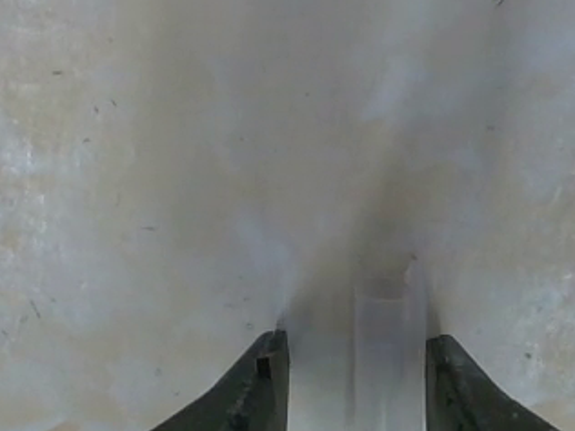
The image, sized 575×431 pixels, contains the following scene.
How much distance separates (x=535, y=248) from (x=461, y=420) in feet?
0.18

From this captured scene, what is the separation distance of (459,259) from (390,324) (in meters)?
0.02

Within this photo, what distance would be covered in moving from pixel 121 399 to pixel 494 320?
0.08 meters

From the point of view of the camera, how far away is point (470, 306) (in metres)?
0.14

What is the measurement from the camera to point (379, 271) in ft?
0.47

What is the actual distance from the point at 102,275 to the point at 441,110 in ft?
0.25

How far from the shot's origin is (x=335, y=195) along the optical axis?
0.14 m

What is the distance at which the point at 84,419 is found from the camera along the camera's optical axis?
0.532 ft

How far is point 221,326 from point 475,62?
74 millimetres

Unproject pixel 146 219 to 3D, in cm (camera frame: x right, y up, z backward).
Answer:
(-2.8, -0.1, -14.6)

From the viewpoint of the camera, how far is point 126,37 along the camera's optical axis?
0.443 feet

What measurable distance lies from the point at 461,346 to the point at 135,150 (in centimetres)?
7.3

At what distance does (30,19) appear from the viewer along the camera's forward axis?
0.14m

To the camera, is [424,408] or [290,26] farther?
[424,408]

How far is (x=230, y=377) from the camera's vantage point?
118 mm

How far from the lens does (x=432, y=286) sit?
5.68 inches

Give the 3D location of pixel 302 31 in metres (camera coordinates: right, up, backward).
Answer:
(0.003, 0.033, -0.131)

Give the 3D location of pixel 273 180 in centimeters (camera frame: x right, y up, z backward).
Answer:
(-0.2, 0.7, -14.1)

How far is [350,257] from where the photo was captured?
144 mm

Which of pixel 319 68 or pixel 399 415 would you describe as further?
pixel 399 415
